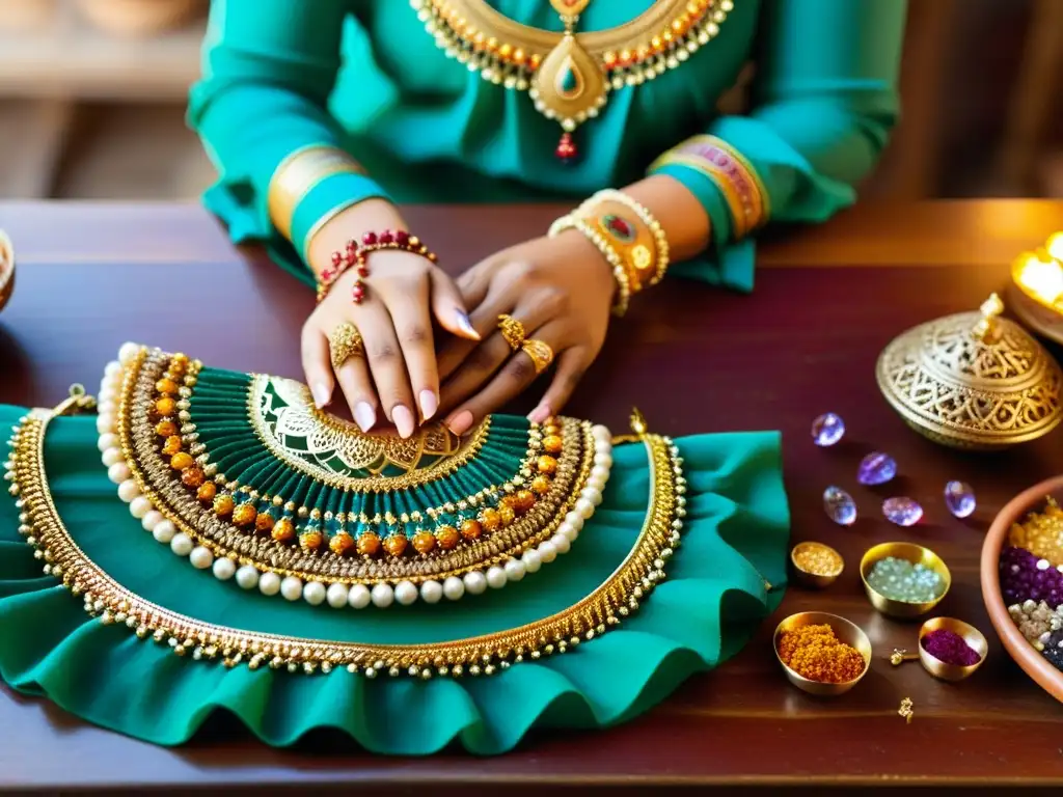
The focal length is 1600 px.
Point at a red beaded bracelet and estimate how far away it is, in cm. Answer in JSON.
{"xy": [362, 256], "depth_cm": 93.6}
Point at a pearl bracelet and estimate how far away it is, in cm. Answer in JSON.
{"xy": [605, 253], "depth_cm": 97.0}
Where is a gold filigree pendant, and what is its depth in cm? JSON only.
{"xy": [569, 89], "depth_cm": 101.4}
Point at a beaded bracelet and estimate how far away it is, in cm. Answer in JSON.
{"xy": [621, 241], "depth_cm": 97.4}
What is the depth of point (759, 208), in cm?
101.8
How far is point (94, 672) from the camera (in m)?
0.76
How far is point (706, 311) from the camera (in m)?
1.00
